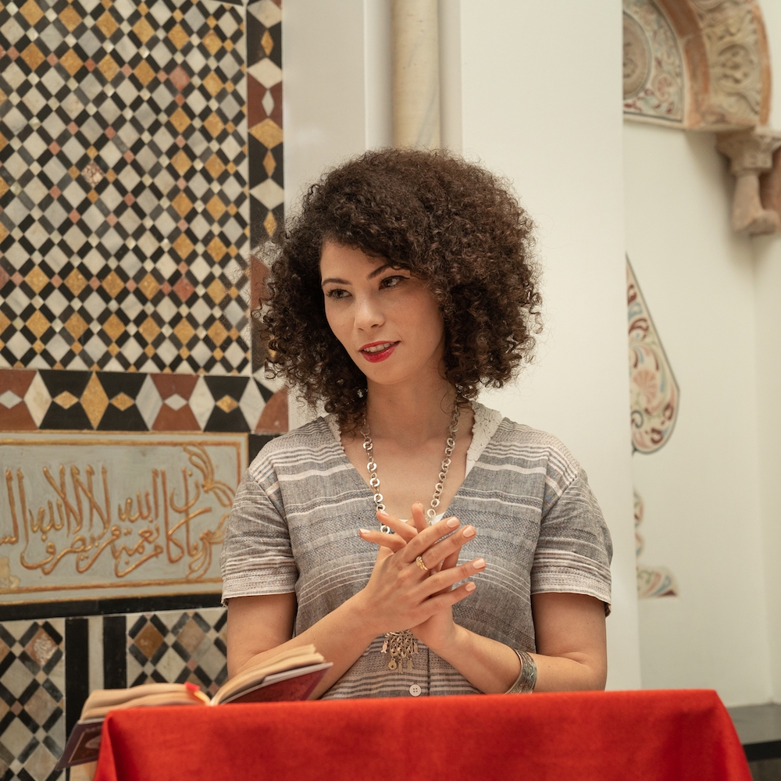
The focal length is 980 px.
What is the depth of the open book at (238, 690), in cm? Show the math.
Endpoints: (67, 740), (330, 664)
Actual span ~ 33.8 cm
Span in pixels = sqrt((330 - 67)**2 + (740 - 664)**2) = 274 px
Distance from the camera = focal length * actual span / span in pixels = 980 * 33.8 / 274 = 120.9 cm
